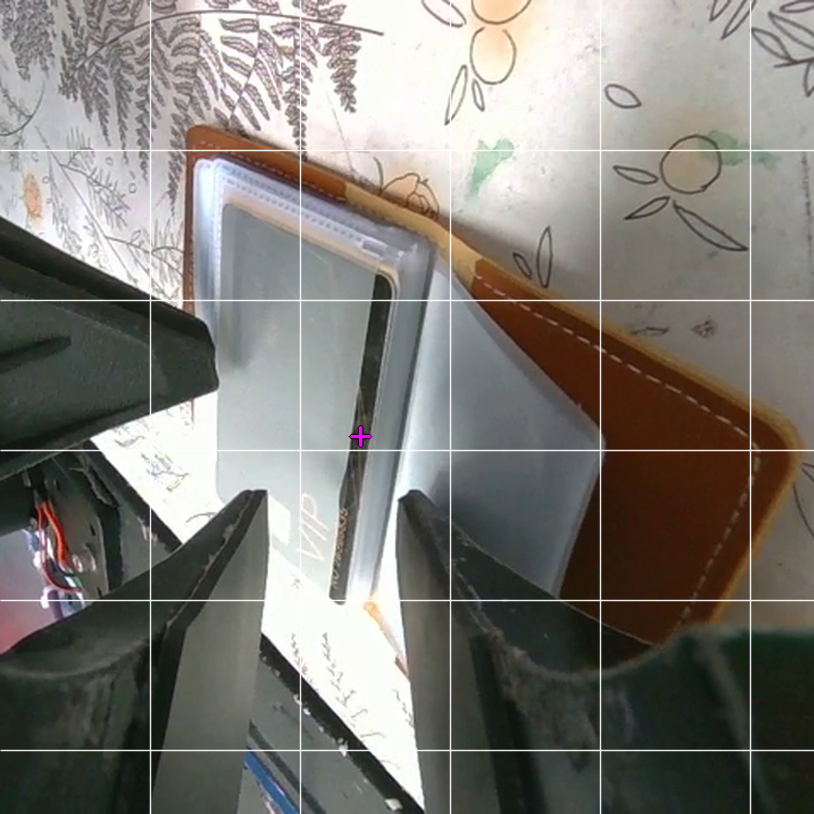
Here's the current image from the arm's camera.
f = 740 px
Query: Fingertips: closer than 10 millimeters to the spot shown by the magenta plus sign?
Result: Nope
